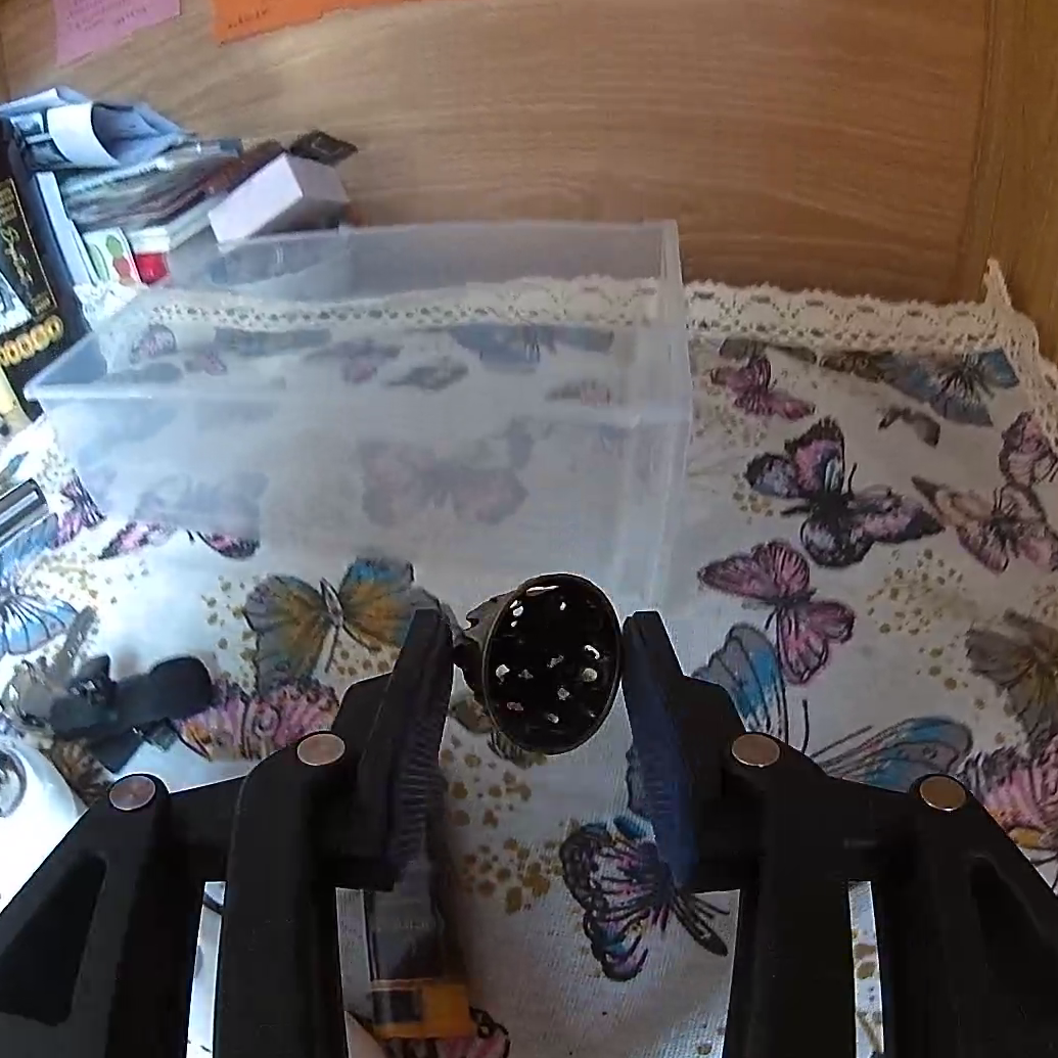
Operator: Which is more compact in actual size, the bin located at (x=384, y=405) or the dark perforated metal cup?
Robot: dark perforated metal cup
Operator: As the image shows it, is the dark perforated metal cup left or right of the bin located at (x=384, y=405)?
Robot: right
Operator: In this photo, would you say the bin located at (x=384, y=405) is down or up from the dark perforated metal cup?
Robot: up
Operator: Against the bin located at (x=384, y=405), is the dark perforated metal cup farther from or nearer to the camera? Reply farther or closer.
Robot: closer
